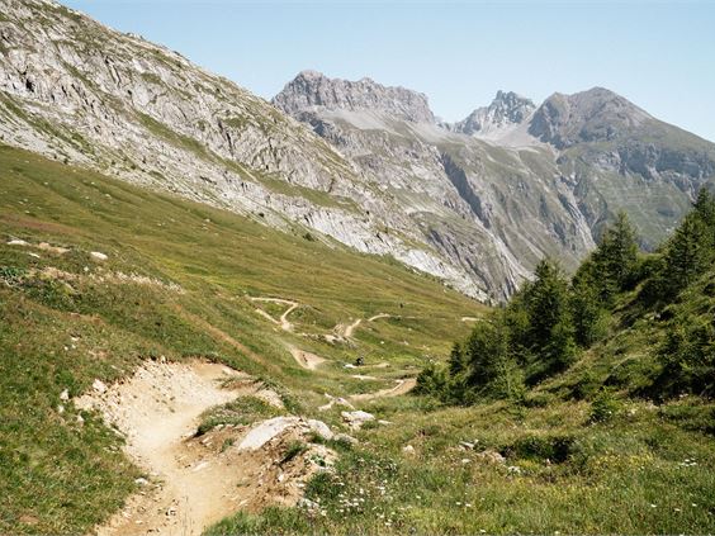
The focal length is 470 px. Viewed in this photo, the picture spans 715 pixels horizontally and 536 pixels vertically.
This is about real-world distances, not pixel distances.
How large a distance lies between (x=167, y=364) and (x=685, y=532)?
89.6 feet

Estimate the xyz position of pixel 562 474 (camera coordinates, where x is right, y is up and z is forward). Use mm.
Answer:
(6118, -6198, 14221)

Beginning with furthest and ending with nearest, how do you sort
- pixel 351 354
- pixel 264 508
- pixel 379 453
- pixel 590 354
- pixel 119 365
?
pixel 351 354 > pixel 590 354 > pixel 119 365 > pixel 379 453 > pixel 264 508

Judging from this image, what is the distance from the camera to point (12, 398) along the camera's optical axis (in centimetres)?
1651

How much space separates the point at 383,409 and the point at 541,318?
1638 centimetres

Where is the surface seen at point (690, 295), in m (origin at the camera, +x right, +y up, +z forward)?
(22.04, -1.86, 31.82)

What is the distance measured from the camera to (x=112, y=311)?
32.0 metres

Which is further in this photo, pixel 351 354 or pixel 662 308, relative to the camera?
pixel 351 354

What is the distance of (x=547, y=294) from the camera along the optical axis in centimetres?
4029

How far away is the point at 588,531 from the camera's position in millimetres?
9721

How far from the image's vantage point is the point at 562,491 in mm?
12148

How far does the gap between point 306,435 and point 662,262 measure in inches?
1421

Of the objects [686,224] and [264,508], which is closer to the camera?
[264,508]

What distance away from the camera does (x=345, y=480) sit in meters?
13.1

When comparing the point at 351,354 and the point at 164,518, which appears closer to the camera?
the point at 164,518

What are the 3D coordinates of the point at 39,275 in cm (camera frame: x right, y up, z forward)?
(-2139, -52, 3064)

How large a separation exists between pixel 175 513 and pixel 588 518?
11.4 m

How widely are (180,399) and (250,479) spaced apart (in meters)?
12.8

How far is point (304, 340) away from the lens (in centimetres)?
6975

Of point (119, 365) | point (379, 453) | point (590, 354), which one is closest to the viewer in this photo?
point (379, 453)

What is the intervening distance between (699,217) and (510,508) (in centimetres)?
4547

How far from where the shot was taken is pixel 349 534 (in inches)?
396

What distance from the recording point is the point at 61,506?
12.8m
